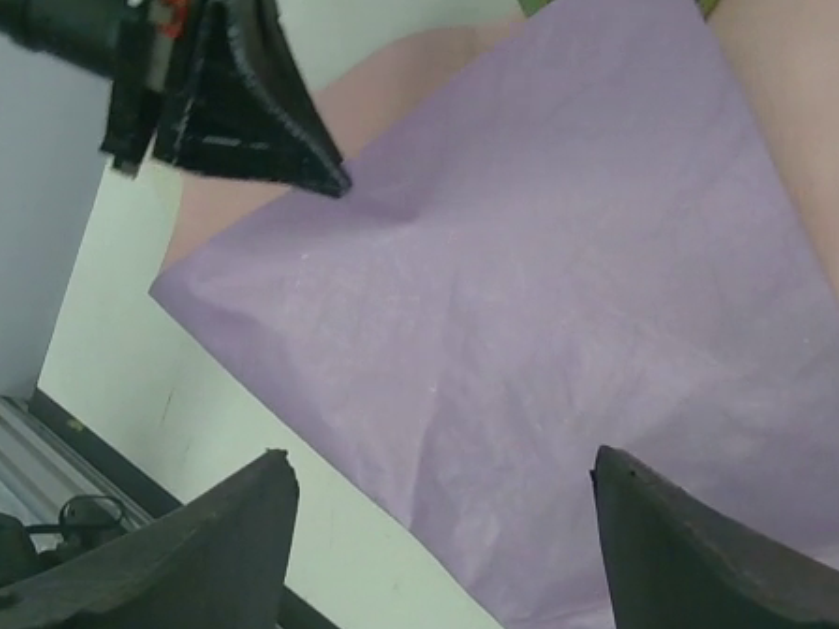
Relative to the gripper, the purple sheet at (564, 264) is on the right.
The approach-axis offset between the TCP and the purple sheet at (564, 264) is 21 centimeters.
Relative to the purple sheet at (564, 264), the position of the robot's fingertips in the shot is lower.
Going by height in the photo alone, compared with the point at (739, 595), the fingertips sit higher.
